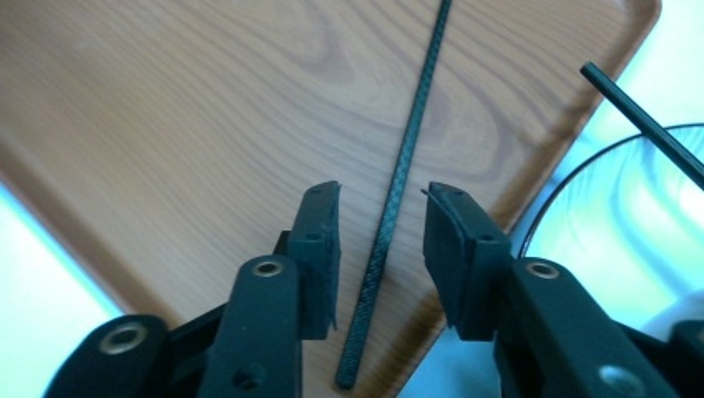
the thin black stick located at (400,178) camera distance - 14.0 centimetres
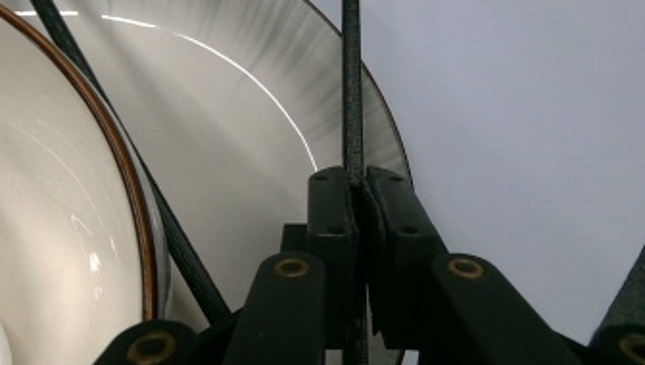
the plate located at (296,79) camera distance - 13.1 centimetres
